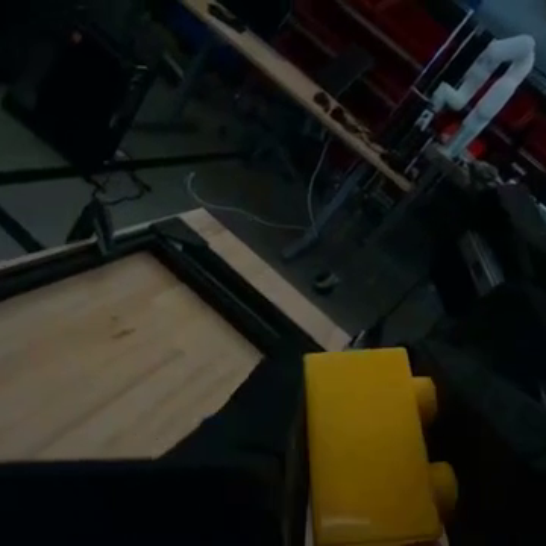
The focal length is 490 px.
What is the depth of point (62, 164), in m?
2.19
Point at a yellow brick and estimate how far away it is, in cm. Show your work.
Pixel: (364, 446)
Edges: (310, 452), (425, 445)
Apparent size = sqrt((425 - 310)^2 + (452 - 445)^2) = 115 px
True size ≈ 1.8 cm
Distance = focal length * true size / apparent size = 490 * 1.8 / 115 = 7.7 cm
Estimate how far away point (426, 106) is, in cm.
259.2
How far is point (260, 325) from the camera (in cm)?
61.7
